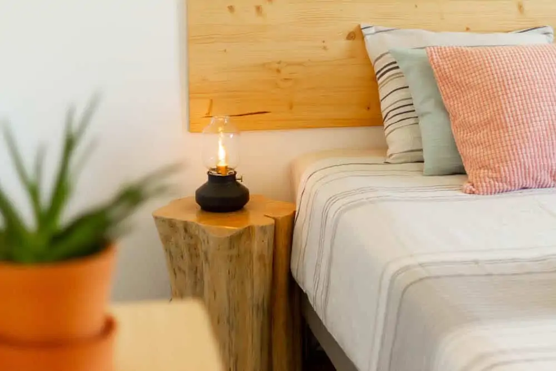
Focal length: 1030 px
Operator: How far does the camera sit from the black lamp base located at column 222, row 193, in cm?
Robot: 273.5
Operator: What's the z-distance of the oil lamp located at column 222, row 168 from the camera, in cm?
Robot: 279.6
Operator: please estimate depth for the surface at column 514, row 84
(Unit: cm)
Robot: 262.2
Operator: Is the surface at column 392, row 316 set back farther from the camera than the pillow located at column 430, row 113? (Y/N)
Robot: N
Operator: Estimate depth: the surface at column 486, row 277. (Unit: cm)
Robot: 212.3
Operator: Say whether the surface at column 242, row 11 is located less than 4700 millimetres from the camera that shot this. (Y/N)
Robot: Y
